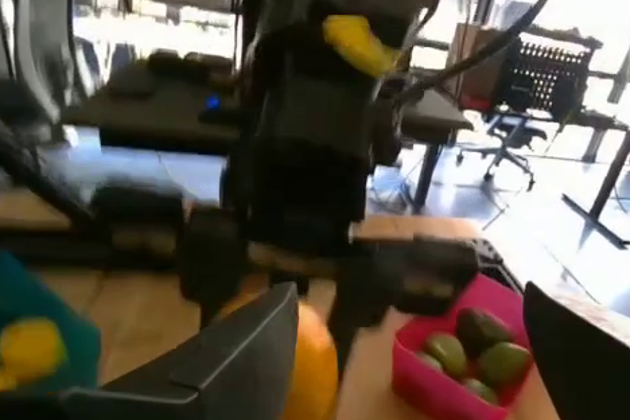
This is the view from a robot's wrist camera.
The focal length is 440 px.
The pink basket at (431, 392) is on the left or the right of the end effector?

right

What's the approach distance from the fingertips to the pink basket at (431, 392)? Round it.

24 cm

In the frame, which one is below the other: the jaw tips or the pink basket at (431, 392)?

the pink basket at (431, 392)

